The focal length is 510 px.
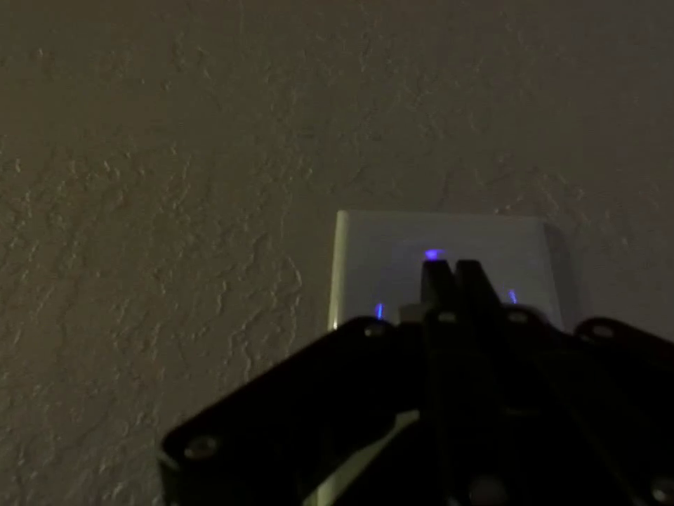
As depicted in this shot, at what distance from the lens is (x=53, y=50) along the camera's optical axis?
0.849 feet

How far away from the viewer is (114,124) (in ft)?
0.761

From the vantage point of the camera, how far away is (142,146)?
224mm

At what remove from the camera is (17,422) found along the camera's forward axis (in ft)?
0.543

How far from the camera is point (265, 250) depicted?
0.195 metres

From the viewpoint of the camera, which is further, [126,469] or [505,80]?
[505,80]

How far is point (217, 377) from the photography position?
6.70 inches

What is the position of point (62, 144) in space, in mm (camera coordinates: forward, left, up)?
(226, 117, 46)

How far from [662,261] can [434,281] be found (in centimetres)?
10.2

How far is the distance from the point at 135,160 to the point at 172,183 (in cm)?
2.1

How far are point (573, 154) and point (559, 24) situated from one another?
0.090 meters

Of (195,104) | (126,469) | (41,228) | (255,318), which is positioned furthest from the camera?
(195,104)

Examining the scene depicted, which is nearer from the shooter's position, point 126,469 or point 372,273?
point 126,469

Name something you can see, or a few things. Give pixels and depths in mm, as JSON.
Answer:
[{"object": "light switch", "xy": [464, 235], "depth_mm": 195}, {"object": "wall", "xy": [120, 282], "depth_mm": 190}]

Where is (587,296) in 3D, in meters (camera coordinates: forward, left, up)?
(0.182, -0.091, -0.016)

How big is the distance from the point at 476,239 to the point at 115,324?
0.437ft

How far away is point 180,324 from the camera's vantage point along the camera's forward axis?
0.180 meters

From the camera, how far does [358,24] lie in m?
0.265
